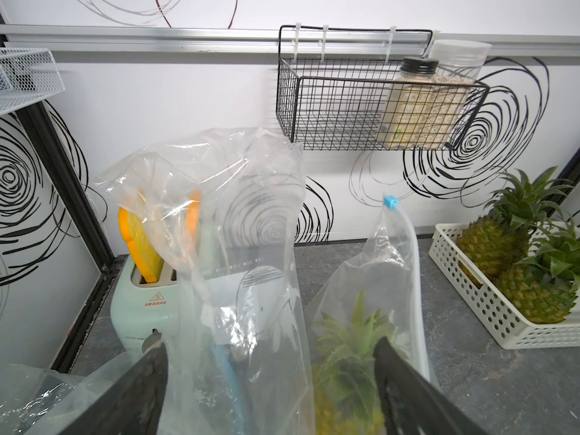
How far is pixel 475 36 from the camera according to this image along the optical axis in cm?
45.9

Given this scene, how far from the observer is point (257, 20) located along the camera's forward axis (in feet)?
1.288

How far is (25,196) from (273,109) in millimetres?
455

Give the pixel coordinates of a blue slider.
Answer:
(389, 201)

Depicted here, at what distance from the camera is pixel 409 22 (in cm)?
43.5

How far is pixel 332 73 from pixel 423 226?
1.652 feet

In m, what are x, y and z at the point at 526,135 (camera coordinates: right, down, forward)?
(0.553, -0.181, 0.631)

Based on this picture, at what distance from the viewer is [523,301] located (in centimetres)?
44.2

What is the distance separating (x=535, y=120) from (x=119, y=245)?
3.349 feet

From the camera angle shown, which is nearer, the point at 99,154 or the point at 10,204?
the point at 10,204

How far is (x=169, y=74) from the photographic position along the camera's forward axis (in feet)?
1.324

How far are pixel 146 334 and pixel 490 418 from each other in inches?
19.48

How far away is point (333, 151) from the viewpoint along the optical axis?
1.837 feet

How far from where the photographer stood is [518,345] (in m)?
0.457

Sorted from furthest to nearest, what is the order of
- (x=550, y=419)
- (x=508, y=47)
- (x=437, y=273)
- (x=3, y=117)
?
(x=437, y=273), (x=508, y=47), (x=550, y=419), (x=3, y=117)

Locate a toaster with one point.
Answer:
(137, 301)

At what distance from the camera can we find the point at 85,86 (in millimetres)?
388

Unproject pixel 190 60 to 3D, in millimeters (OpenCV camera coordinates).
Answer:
(-169, -248, 398)

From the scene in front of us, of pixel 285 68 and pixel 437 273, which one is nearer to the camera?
pixel 285 68
